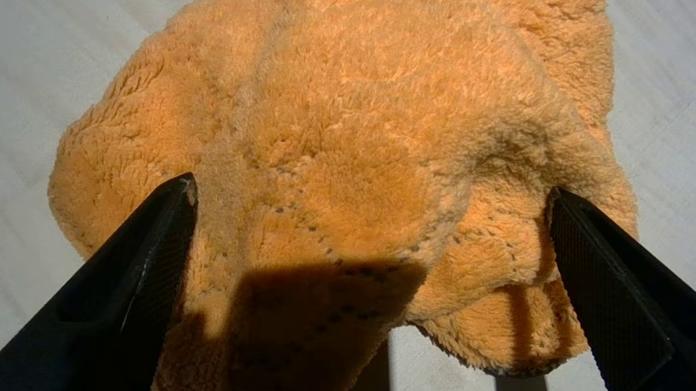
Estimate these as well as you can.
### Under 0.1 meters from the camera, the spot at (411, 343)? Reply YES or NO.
NO

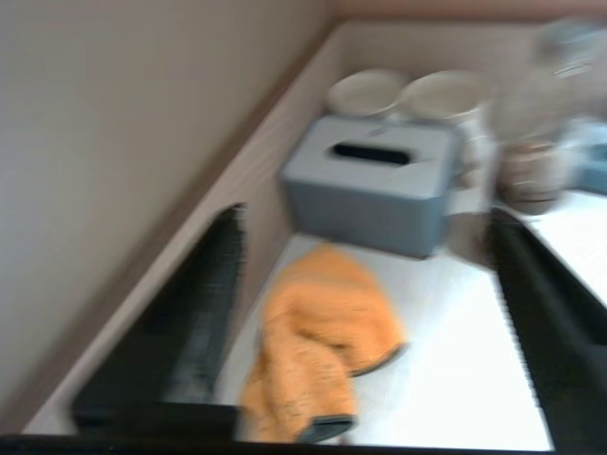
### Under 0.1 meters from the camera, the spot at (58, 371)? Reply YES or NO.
NO

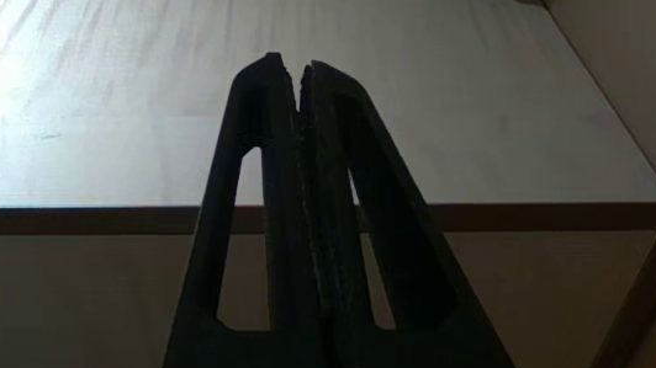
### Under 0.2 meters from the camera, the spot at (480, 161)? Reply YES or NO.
NO

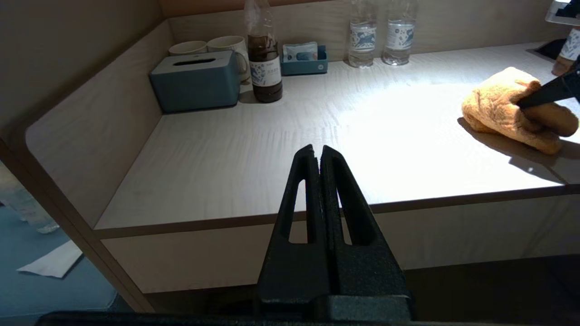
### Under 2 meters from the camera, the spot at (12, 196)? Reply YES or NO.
YES

